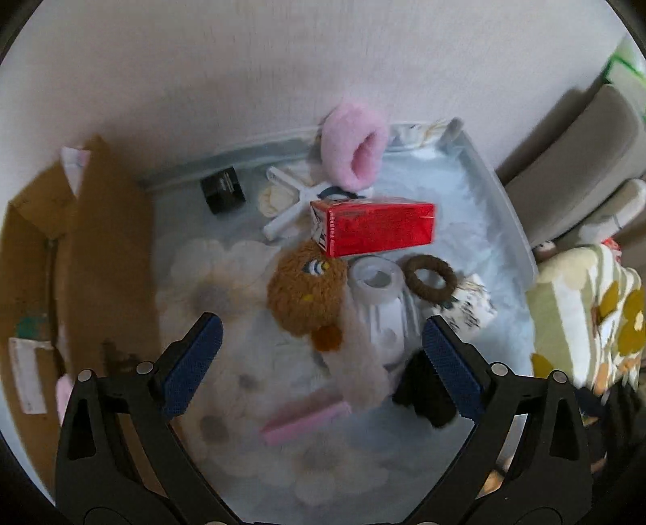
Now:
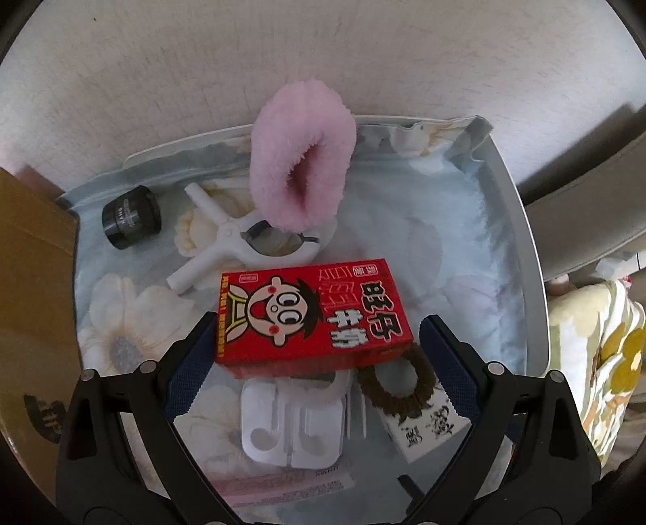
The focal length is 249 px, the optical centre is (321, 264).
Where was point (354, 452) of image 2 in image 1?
[408, 347]
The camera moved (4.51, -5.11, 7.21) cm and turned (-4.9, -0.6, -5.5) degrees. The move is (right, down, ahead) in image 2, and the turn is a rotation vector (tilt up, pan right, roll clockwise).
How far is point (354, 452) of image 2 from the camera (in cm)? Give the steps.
Match in image 1: (408, 347)
Lens distortion: too large to triangulate
Depth ≈ 11.1 cm
